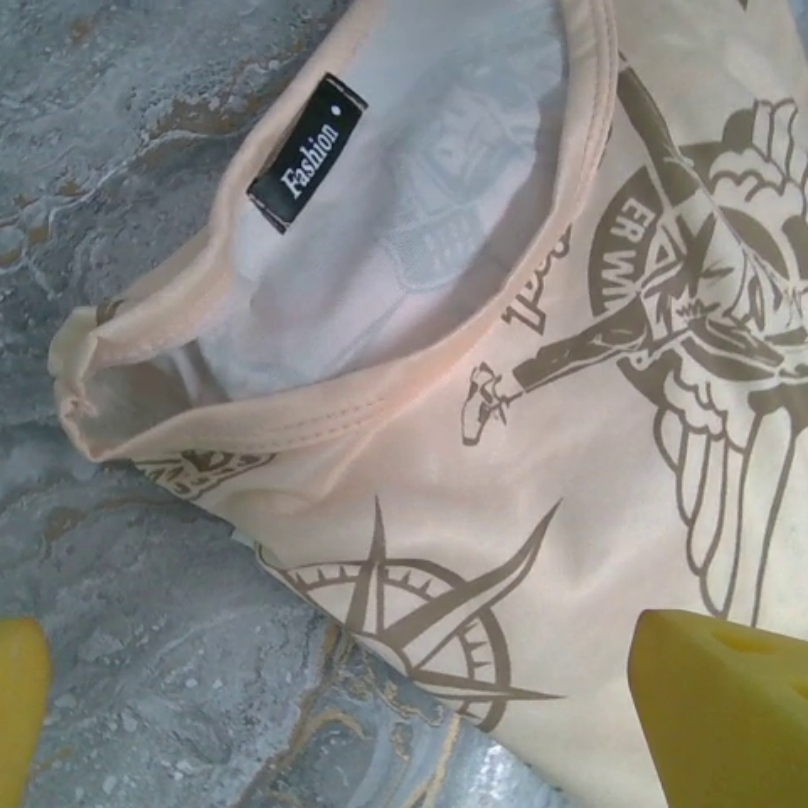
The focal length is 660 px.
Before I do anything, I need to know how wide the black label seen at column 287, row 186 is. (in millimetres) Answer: 14
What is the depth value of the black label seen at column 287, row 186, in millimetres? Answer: 177
